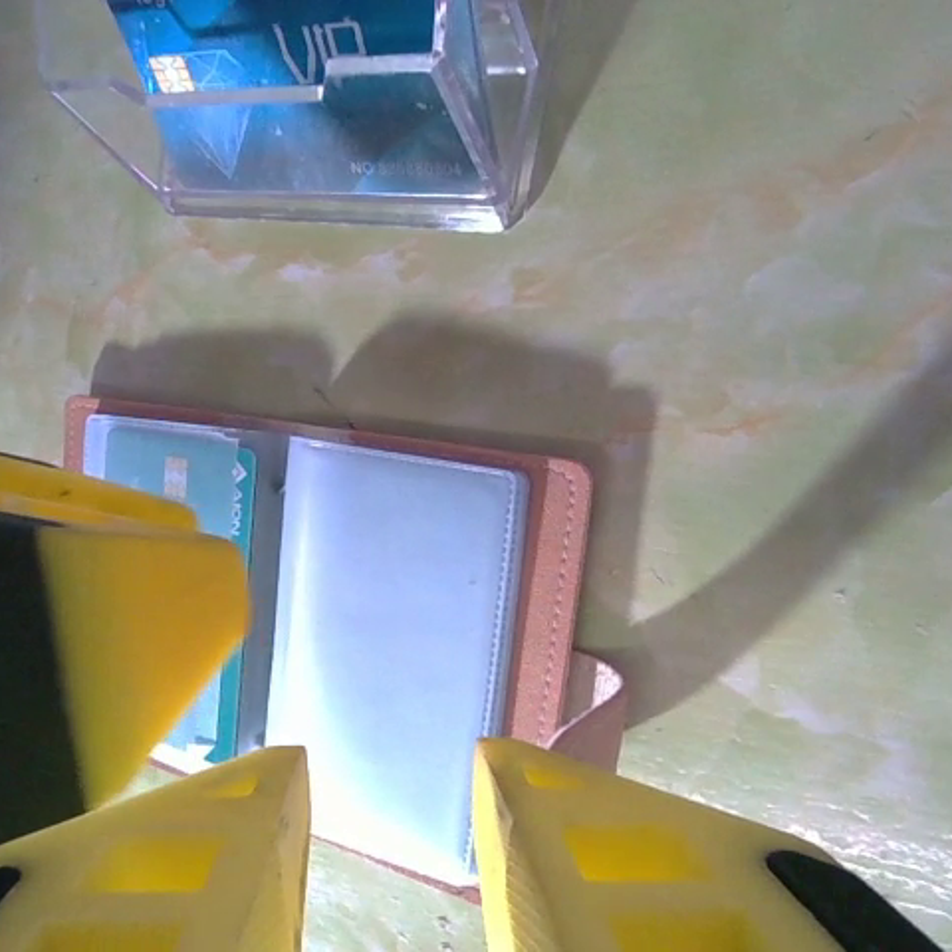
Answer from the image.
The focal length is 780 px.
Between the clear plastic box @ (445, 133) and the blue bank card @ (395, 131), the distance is 12 millimetres.
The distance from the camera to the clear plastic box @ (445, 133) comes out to 153 millimetres.
